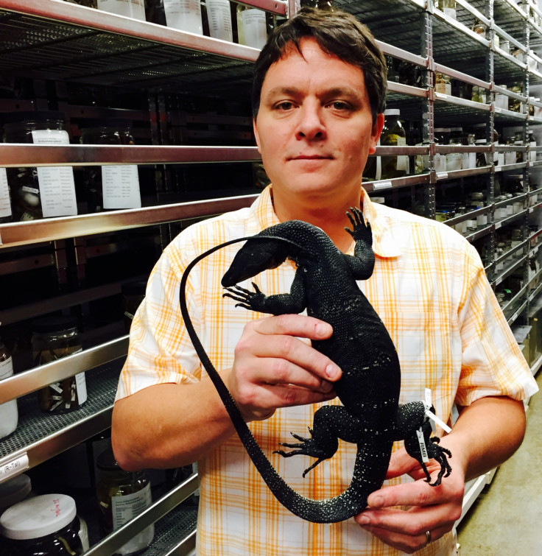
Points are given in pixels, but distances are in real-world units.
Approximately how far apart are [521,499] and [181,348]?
2.83 meters

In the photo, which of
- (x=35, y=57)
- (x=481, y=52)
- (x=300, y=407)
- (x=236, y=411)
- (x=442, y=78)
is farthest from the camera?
(x=481, y=52)

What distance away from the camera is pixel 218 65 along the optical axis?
1.69 meters

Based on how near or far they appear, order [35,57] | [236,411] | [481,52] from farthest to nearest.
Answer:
[481,52], [35,57], [236,411]

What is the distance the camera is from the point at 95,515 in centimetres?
151

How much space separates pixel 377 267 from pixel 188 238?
1.29 ft

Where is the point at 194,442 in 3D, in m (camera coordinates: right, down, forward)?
(-0.12, 0.26, 0.84)

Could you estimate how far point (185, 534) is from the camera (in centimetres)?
159

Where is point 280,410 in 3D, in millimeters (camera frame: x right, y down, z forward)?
(16, 232, 919)

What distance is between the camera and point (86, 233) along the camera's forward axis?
3.90ft

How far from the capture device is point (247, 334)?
0.66 m

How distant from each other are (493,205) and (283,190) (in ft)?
10.8

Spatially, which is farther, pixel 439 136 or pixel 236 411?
pixel 439 136

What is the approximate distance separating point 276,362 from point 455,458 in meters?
0.43

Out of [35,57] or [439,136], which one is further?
[439,136]

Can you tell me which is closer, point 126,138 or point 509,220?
point 126,138

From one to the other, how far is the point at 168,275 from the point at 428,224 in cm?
56

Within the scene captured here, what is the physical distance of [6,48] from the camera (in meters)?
1.33

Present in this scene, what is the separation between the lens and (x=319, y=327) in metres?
0.58

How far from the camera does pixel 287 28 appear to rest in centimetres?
98

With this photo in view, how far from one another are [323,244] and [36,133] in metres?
0.85

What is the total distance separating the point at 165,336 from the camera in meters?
0.98

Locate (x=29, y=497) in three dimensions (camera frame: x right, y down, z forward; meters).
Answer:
(-0.67, 0.61, 1.46)
